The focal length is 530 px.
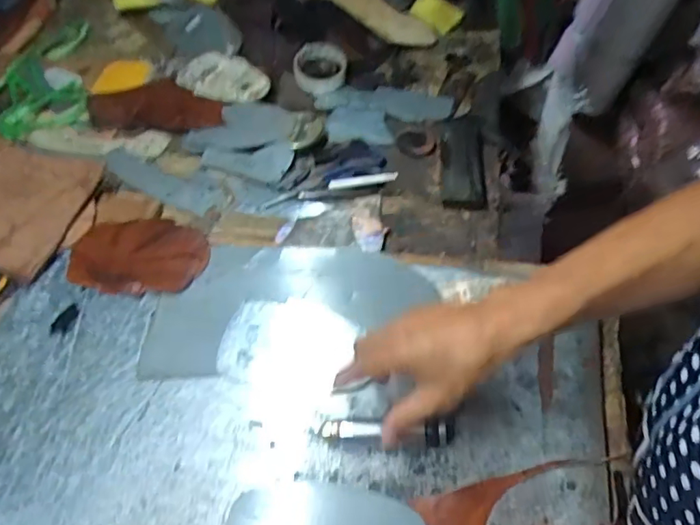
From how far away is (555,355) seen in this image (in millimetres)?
496

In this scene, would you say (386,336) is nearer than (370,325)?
Yes

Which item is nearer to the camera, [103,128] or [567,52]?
[103,128]

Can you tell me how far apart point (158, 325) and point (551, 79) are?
0.92 metres

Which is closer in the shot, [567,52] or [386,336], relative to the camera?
[386,336]

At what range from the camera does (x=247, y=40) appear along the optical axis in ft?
2.91

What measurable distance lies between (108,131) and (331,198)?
36.8 cm

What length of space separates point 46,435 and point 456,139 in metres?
0.59

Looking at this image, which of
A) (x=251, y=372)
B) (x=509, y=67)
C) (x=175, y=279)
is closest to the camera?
(x=251, y=372)

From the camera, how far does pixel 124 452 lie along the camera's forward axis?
48.9cm

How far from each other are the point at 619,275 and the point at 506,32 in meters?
0.71

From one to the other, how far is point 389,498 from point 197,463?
0.572 ft

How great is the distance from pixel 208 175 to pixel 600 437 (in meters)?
0.56

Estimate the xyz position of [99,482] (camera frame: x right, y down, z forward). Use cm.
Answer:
(-22.2, 19.5, 47.3)

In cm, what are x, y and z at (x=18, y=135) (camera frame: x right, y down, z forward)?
(-49.5, -19.1, 79.8)

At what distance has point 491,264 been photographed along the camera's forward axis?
1.861 feet

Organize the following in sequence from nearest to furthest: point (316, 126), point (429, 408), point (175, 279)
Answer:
point (429, 408)
point (175, 279)
point (316, 126)

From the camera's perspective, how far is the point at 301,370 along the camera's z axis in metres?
0.53

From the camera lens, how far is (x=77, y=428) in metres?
0.51

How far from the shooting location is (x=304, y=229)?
653mm

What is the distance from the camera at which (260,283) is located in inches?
22.70

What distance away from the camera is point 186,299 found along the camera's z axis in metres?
0.58

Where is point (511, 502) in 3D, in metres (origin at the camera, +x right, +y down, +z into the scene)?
(0.132, 0.196, 0.434)
